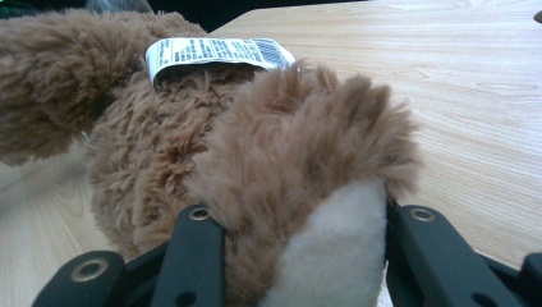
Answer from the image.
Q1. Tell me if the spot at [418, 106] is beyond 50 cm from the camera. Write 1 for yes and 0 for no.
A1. 0

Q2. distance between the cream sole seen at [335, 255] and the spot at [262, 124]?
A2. 3.9 cm.

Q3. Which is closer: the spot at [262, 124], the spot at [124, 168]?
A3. The spot at [262, 124].

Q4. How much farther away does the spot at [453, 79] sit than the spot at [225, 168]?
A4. 16.0 cm.

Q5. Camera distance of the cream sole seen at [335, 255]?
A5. 6.6 cm.

